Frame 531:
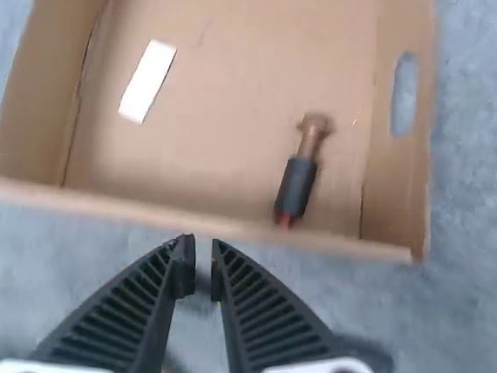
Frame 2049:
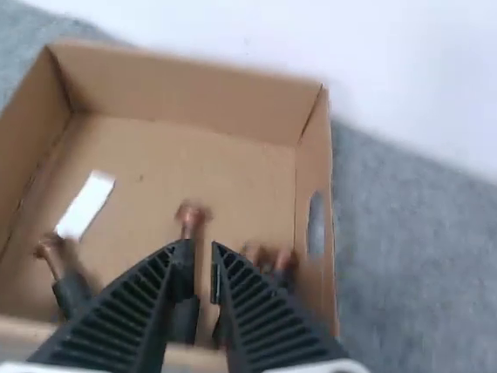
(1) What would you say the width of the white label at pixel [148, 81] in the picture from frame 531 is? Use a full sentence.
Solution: The span of the white label at pixel [148, 81] in the picture from frame 531 from edge to edge is 1.9 cm.
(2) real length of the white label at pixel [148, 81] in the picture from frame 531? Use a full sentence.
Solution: In the real world, the longest dimension of the white label at pixel [148, 81] in the picture from frame 531 is about 5.6 cm.
